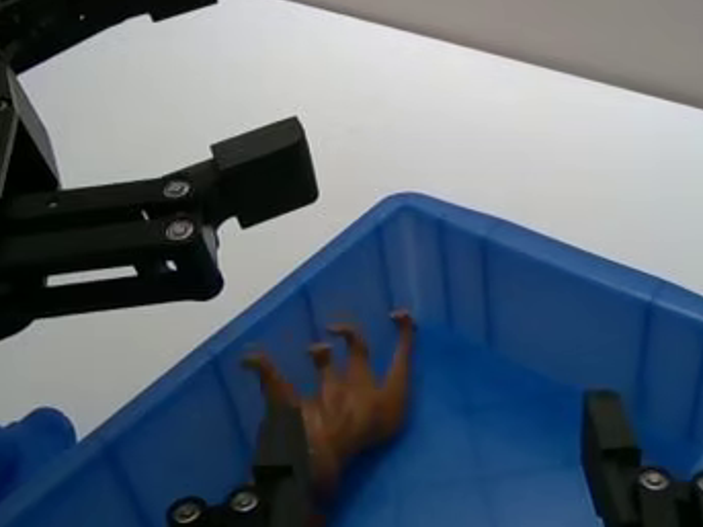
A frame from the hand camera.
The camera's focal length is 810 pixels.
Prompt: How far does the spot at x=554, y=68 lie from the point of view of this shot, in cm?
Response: approximately 56.6 cm

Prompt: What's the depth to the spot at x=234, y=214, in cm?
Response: approximately 16.4 cm

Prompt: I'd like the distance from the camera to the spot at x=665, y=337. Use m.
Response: approximately 0.292 m

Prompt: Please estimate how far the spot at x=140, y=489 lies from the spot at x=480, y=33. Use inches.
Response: approximately 16.8 in

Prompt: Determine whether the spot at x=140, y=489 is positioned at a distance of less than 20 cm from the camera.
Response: no

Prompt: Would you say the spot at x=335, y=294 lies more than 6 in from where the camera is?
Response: yes

